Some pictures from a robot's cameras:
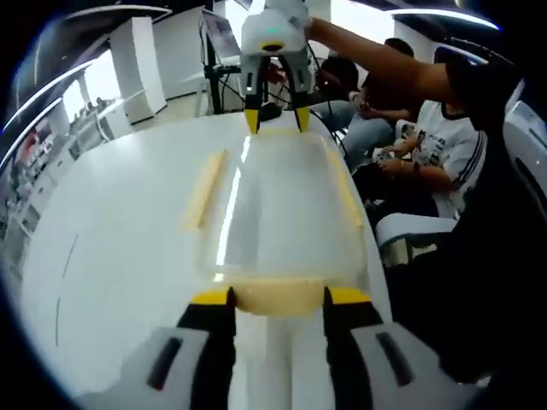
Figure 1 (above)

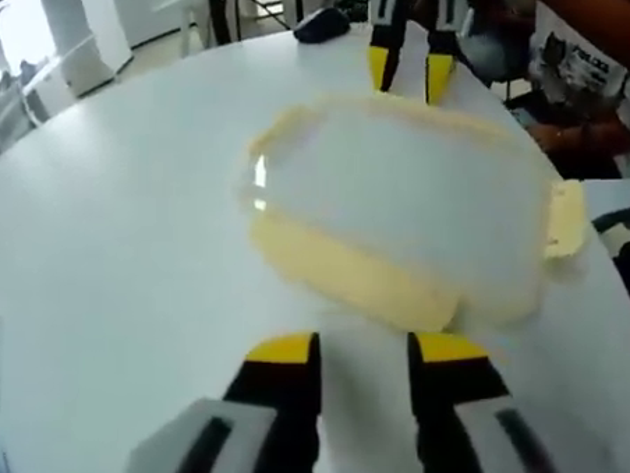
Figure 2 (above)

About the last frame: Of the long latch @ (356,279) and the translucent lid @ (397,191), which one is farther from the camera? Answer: I think the translucent lid.
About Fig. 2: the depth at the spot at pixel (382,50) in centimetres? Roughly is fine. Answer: About 21 cm from the camera.
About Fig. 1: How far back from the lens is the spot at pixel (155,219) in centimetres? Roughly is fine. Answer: Around 24 cm.
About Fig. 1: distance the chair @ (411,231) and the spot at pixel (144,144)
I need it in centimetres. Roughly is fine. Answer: Just about 74 cm.
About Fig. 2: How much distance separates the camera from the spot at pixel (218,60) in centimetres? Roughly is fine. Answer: The depth is 36 cm.
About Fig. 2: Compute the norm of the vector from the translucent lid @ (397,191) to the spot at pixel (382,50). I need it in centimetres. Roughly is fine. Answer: Best guess: 14 cm.
